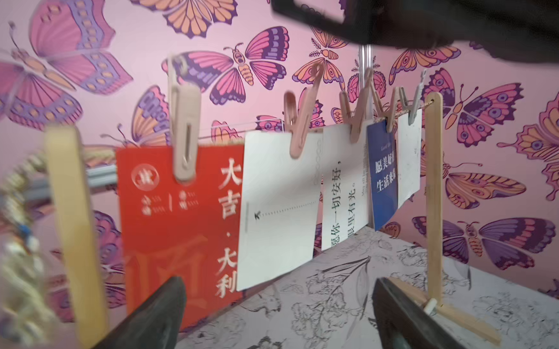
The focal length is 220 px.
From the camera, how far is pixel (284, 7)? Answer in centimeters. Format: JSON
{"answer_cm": 11.6}
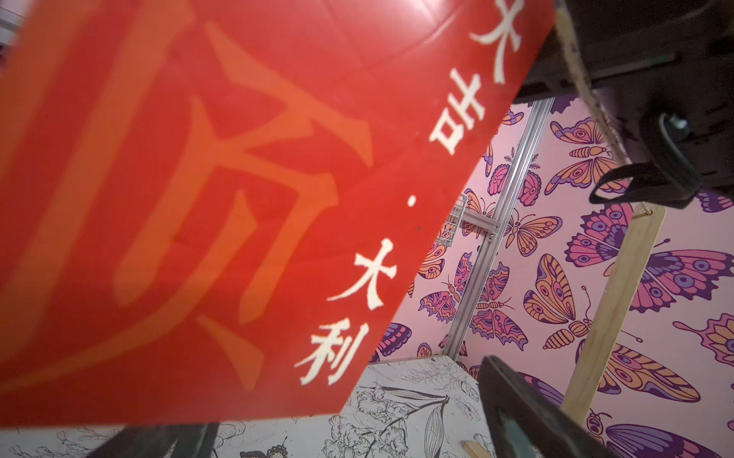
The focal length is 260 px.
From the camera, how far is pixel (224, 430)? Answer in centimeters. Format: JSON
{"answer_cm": 36.3}
